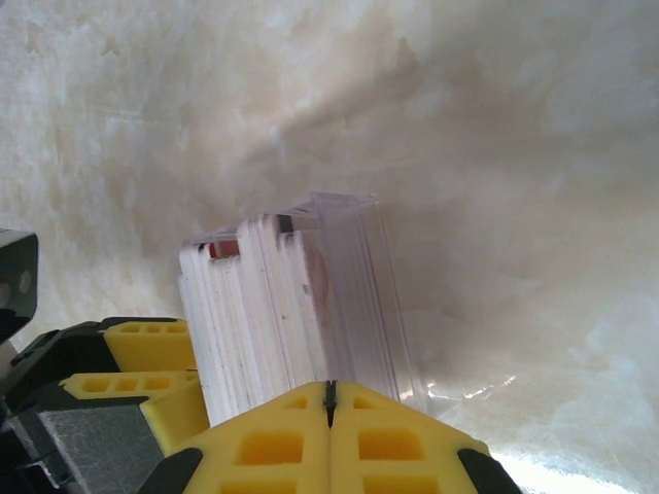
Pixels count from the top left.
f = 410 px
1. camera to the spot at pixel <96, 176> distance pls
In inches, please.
13.1 inches
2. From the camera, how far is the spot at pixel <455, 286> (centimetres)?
15.5 centimetres
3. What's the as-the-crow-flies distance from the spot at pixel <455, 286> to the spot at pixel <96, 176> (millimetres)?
309 millimetres
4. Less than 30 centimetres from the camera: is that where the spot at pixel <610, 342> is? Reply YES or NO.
YES
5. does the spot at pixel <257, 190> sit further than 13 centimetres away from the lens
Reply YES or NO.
YES
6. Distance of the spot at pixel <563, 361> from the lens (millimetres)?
135 millimetres
